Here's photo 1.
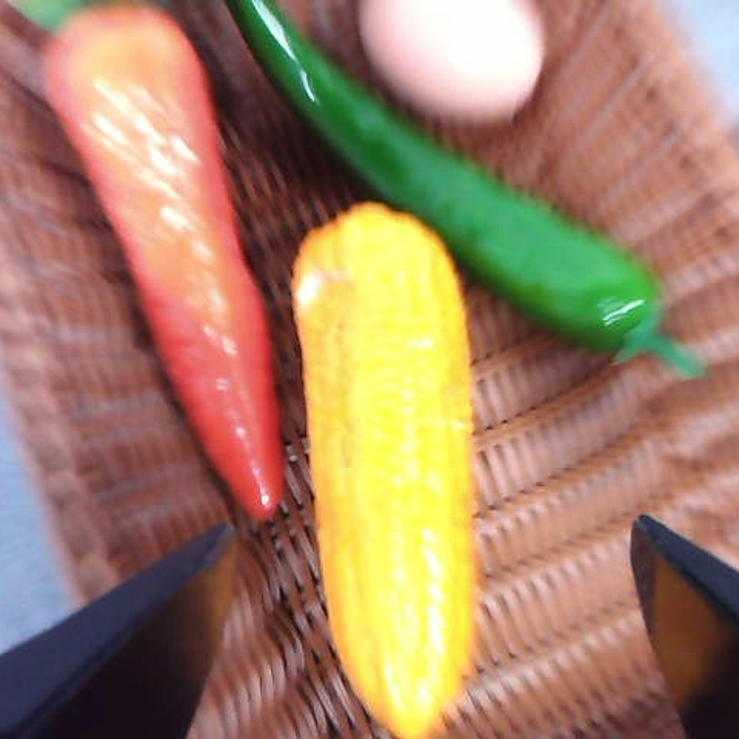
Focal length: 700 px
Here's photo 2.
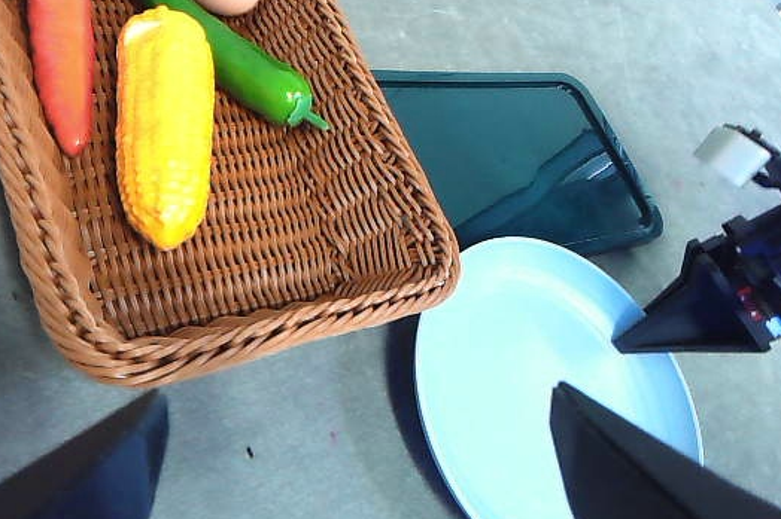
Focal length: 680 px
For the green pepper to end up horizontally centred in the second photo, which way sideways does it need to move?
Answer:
right
